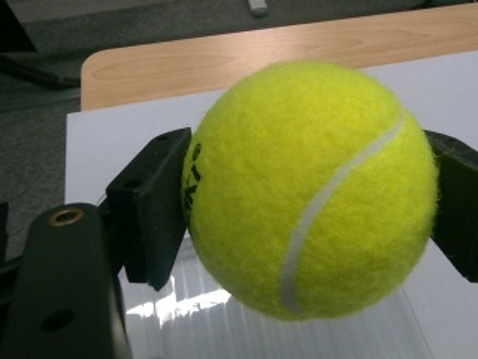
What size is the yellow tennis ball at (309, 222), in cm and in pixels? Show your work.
Physical span ≈ 5.4 cm
Opposite edges: (309, 62), (309, 319)
Apparent span = 319 - 62 = 257 px
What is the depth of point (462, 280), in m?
0.21
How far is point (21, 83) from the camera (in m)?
1.23
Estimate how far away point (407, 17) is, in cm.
39.5
